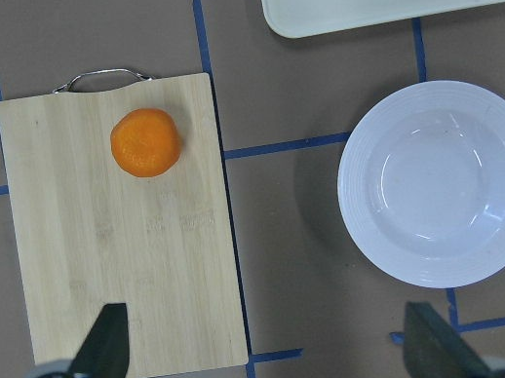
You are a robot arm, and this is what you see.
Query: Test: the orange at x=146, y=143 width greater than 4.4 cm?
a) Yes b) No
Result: a)
